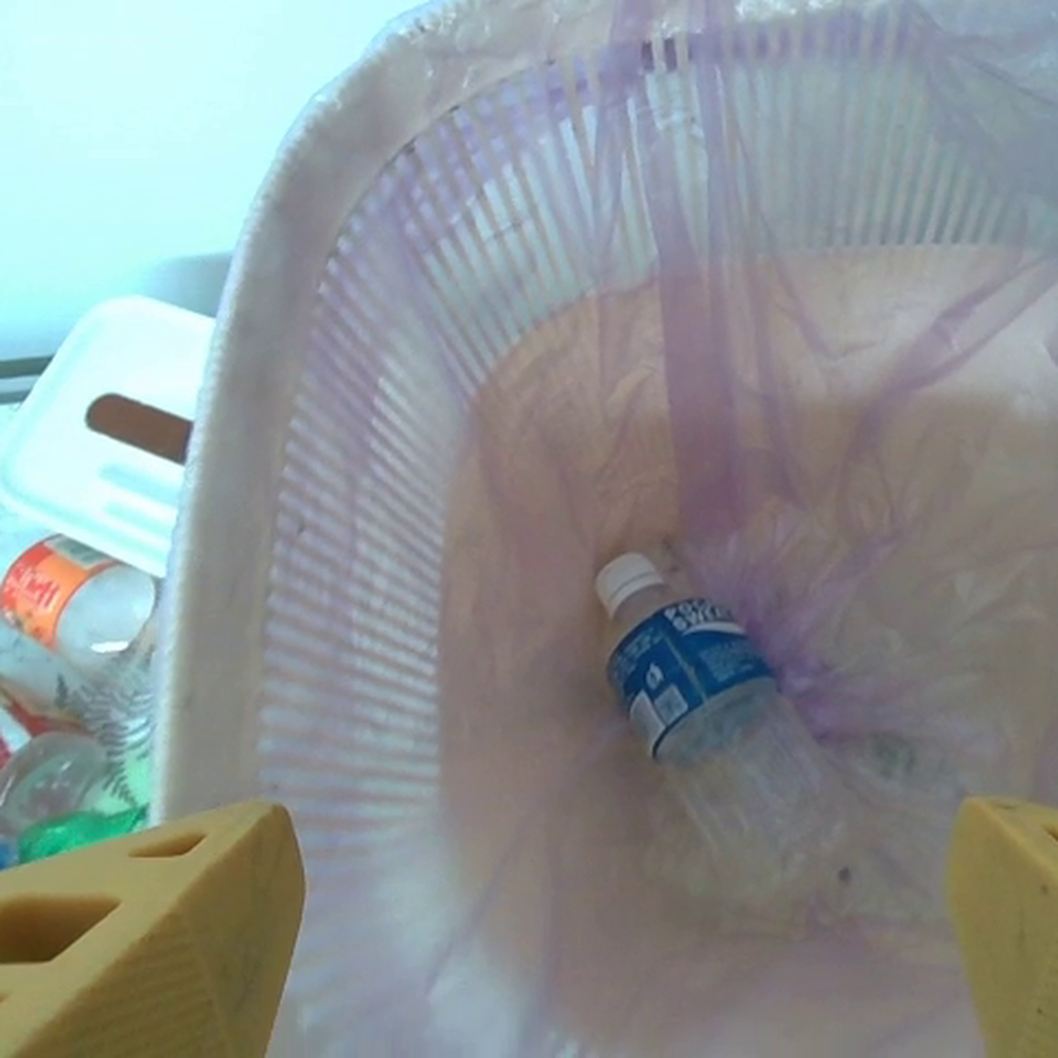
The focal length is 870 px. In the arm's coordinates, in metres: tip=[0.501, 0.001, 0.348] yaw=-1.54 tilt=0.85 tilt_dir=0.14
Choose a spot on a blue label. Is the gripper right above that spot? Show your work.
Blue label: at (695, 695)
Where the gripper would land: (714, 865)
Offset right in the picture ≈ -0.004 m
Offset up in the picture ≈ 0.066 m
Picture right, in the arm's axes = (cos(yaw), sin(yaw)) = (cos(-1.54), sin(-1.54)) = (0.031, -1.000)
Picture up, in the arm's axes = (-sin(yaw), cos(yaw)) = (1.000, 0.031)
Move = offset right × picture right + offset up × picture up = -0.004 × (0.031, -1.000) + 0.066 × (1.000, 0.031) = (0.066, 0.006) m
New position = tip + move = (0.501, 0.001) + (0.066, 0.006) = (0.567, 0.007) m
Length of the move = √(0.066² + 0.006²) = 0.066 m
Lined up (within 0.02 m)? 0.066 ≥ 0.02, so no
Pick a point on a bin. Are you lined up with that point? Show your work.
Bin: at (223, 554)
Where the gripper would land: (714, 865)
Offset right in the picture ≈ -0.080 m
Offset up in the picture ≈ 0.053 m
Picture right, in the arm's axes = (cos(yaw), sin(yaw)) = (cos(-1.54), sin(-1.54)) = (0.031, -1.000)
Picture up, in the arm's axes = (-sin(yaw), cos(yaw)) = (1.000, 0.031)
Move = offset right × picture right + offset up × picture up = -0.080 × (0.031, -1.000) + 0.053 × (1.000, 0.031) = (0.051, 0.082) m
New position = tip + move = (0.501, 0.001) + (0.051, 0.082) = (0.552, 0.083) m
Length of the move = √(0.051² + 0.082²) = 0.097 m
Lined up (within 0.02 m)? 0.097 ≥ 0.02, so no
